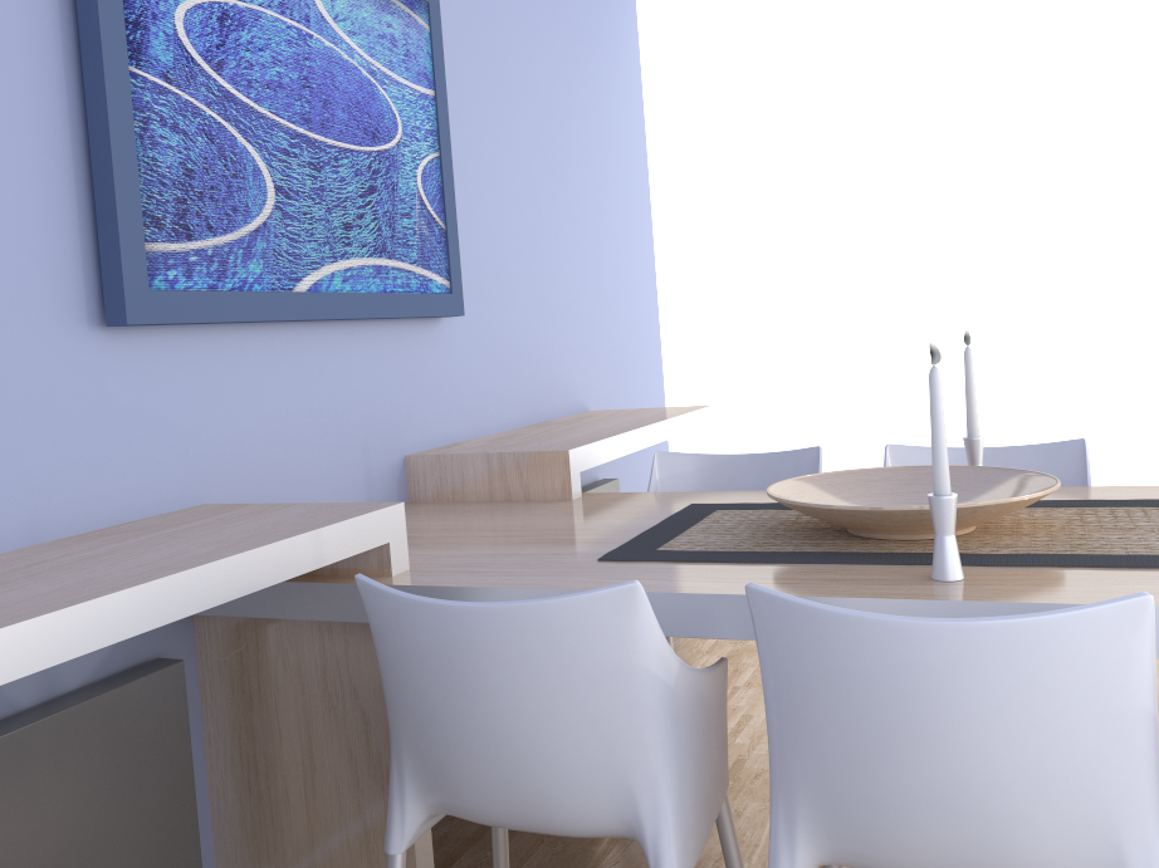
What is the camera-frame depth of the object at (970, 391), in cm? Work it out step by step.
Opposite edges: (969, 333), (970, 465)
True span parallel to the image plane: about 27.3 cm
Span in pixels = sqrt((970 - 969)^2 + (465 - 333)^2) = 132 px
Focal length: about 1110 px
Depth = focal length * true span / span in pixels = 1110 * 27.3 / 132 = 229.6 cm
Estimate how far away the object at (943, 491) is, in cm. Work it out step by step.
Opposite edges: (934, 344), (944, 582)
True span parallel to the image plane: about 34.6 cm
Span in pixels = sqrt((944 - 934)^2 + (582 - 344)^2) = 238 px
Depth = focal length * true span / span in pixels = 1110 * 34.6 / 238 = 161.4 cm
